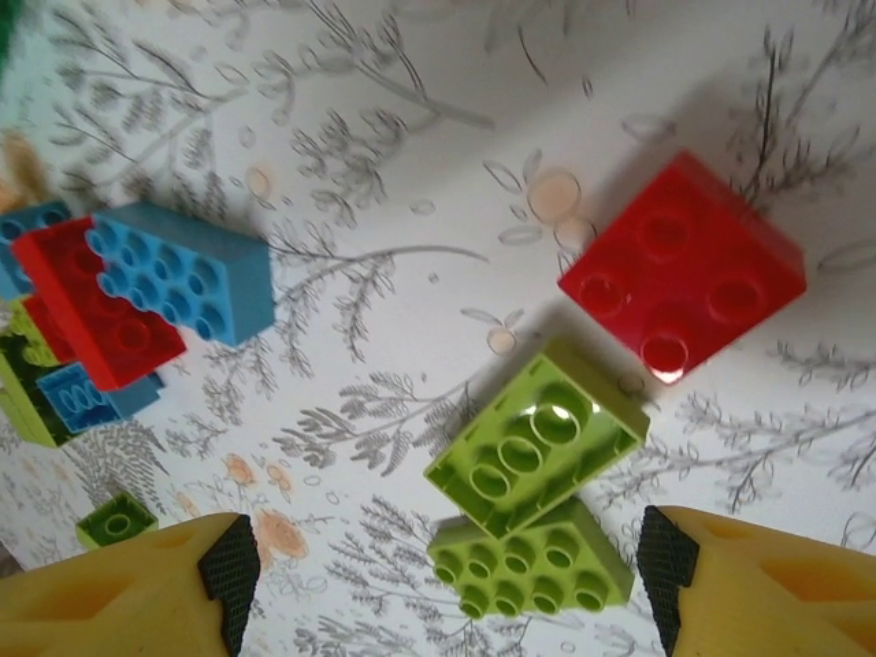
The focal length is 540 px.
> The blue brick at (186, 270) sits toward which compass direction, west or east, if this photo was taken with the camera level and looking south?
east
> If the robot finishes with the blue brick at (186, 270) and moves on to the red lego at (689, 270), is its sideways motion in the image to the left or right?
right
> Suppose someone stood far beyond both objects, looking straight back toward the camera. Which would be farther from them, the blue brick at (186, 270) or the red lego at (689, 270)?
the red lego
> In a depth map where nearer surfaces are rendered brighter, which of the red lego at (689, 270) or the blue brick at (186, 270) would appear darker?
the blue brick
